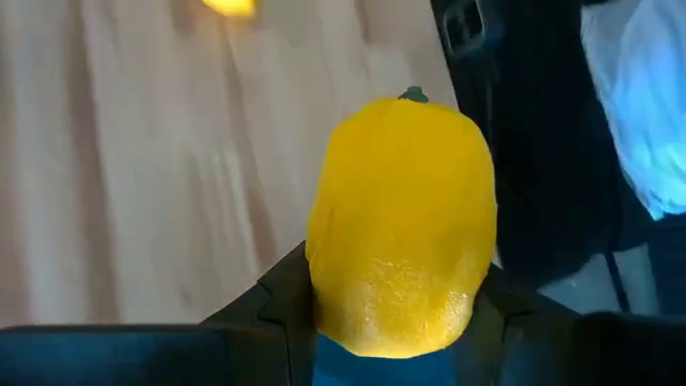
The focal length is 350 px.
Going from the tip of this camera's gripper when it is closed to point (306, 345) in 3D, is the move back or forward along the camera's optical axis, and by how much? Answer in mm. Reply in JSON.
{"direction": "back", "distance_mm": 32}

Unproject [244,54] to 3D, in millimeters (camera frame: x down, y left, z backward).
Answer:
(-115, 81, -281)

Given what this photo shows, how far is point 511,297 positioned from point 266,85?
0.855 ft

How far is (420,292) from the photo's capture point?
7.3 cm

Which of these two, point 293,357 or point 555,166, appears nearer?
point 293,357

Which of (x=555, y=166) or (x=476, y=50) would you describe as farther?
(x=555, y=166)

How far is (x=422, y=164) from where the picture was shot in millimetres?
74

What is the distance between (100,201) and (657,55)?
63.7 centimetres

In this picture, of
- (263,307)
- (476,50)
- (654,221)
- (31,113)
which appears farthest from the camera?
(654,221)

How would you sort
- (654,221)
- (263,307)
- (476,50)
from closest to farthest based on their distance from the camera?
(263,307) < (476,50) < (654,221)

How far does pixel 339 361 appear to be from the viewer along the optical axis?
0.266 m

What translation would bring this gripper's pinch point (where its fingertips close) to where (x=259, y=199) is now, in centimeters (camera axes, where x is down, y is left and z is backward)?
(-1.6, 7.5, -15.4)

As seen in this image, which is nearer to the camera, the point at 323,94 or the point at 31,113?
the point at 31,113

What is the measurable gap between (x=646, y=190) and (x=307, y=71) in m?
0.492

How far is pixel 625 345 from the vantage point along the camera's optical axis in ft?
0.125

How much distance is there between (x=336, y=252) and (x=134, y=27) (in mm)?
269

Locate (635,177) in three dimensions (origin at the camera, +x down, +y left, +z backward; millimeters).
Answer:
(-25, -398, -471)

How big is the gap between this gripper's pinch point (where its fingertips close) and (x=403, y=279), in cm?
3.6

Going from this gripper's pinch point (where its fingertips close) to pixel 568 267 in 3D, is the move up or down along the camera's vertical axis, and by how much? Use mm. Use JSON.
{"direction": "down", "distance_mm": 69}

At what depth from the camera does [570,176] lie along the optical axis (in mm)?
437

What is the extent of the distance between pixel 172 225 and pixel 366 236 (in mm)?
205

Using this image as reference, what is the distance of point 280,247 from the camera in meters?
0.263

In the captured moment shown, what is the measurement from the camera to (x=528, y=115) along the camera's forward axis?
16.27 inches

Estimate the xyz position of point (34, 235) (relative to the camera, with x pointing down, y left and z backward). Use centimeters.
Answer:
(2.4, 18.8, -20.8)

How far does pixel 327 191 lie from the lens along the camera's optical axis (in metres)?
0.079

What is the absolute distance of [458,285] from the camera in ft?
0.249

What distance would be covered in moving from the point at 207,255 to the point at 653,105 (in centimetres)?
57.1
